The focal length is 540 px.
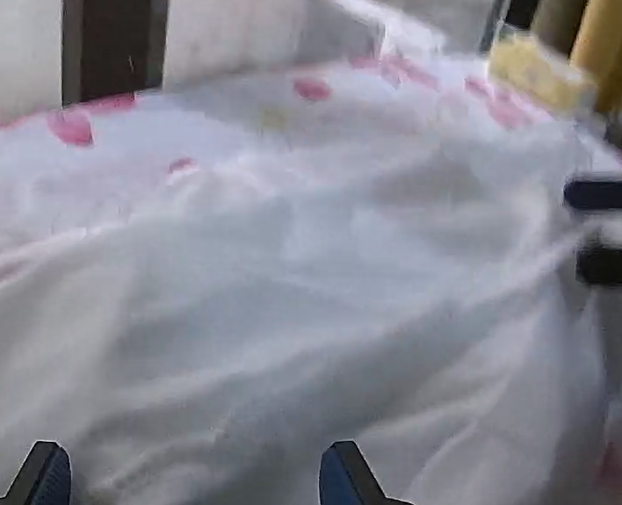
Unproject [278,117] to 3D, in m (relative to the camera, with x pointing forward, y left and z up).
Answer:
(0.374, 0.020, 0.095)

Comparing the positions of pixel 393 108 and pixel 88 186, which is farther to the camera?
pixel 393 108

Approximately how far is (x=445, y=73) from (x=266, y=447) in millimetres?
516

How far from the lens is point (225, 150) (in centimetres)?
32.2

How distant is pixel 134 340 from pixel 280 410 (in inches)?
1.82

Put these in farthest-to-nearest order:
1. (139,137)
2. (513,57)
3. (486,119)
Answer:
(513,57) > (486,119) > (139,137)

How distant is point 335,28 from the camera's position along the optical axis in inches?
84.05

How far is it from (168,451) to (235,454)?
1.7 cm

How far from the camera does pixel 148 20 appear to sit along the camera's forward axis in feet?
1.33

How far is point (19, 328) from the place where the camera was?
0.15m

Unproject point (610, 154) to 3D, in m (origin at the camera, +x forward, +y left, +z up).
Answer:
(0.517, -0.328, 0.111)

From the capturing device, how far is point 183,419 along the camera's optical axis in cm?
13.3

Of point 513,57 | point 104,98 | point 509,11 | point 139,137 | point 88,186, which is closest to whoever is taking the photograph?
point 88,186

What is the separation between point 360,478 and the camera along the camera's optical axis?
9.7 centimetres

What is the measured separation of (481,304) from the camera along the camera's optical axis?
190mm

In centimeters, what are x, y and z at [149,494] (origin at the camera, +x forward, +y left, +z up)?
(11.8, 3.8, -5.9)

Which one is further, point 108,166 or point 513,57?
point 513,57

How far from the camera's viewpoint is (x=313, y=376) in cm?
15.4

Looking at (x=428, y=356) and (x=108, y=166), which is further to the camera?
(x=108, y=166)

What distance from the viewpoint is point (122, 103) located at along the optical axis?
0.34m

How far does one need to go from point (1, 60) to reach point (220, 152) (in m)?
1.59

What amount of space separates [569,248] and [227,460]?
0.18 meters

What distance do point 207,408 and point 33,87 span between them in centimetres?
183.6
